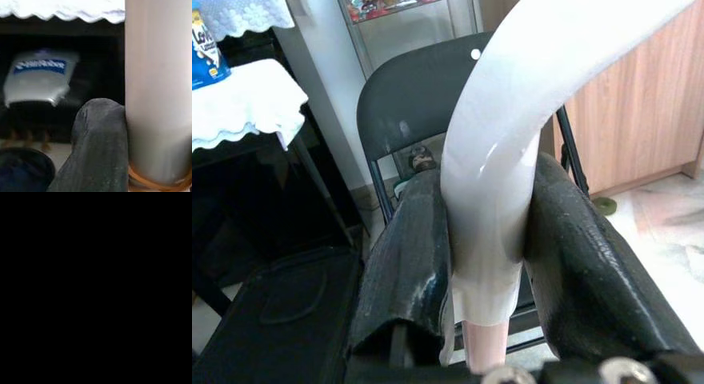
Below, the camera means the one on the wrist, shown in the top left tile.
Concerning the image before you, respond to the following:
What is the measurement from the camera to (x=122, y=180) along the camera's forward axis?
0.066 m

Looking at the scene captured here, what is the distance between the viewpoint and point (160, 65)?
70 mm

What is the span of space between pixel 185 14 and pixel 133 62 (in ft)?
0.058

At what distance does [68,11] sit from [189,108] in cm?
75.2

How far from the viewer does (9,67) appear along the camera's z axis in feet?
3.211

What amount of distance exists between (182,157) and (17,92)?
0.801m

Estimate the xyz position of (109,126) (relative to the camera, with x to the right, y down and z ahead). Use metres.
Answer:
(0.003, 0.008, 0.082)

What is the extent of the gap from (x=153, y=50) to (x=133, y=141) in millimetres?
28

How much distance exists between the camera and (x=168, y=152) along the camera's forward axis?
0.083 m

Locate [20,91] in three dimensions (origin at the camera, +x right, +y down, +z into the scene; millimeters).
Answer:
(-190, -12, 853)

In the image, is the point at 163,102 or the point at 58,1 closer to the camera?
the point at 163,102

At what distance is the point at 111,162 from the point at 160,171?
0.022 meters

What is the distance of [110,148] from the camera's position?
0.074 metres

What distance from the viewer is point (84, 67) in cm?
95.0

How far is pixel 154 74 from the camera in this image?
0.235 ft

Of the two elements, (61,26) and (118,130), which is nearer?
(118,130)

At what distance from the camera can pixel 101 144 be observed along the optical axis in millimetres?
76

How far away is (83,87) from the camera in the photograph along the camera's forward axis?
89.3cm

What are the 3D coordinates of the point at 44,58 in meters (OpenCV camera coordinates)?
(-0.143, -0.107, 0.937)

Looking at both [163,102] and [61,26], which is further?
[61,26]

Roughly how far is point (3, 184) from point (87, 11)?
49.8 centimetres
